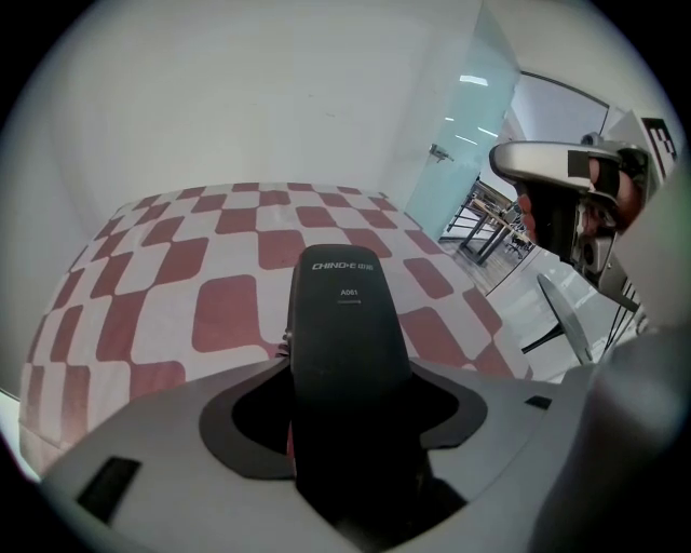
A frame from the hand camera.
The depth of the spot at pixel 330,145 is 77.1 centimeters.
The distance separating the spot at pixel 313,223 and the desk telephone handset seen at 346,358 is roughly 24.1 centimeters.
In the real scene, the spot at pixel 330,145 and the spot at pixel 422,205 are separated by 91.5 centimeters, point to point.
The desk telephone handset seen at 346,358 has a depth from the camera of 8.3 centimeters.
In camera coordinates, the spot at pixel 371,180 has a depth of 103.5 centimeters.
